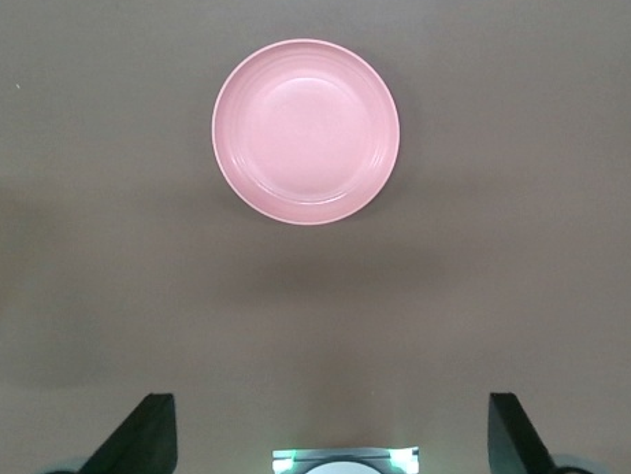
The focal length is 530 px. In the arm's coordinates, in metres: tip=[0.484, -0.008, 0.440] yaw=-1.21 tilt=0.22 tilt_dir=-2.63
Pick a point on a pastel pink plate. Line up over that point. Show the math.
Pastel pink plate: at (305, 122)
Going straight down, the gripper lands at: (343, 139)
Offset right in the image ~ -0.041 m
Offset up in the image ~ 0.020 m
Image right, in the arm's axes = (cos(yaw), sin(yaw)) = (cos(-1.21), sin(-1.21)) = (0.353, -0.936)
Image up, in the arm's axes = (-sin(yaw), cos(yaw)) = (0.936, 0.353)
Move = offset right * image right + offset up * image up = -0.041 * (0.353, -0.936) + 0.020 * (0.936, 0.353) = (0.004, 0.045) m
New position = tip + move = (0.484, -0.008) + (0.004, 0.045) = (0.488, 0.037) m
Distance to move = sqrt(0.004**2 + 0.045**2) = 0.045 m
Lined up already (within 0.02 m)? 0.045 >= 0.02, so no
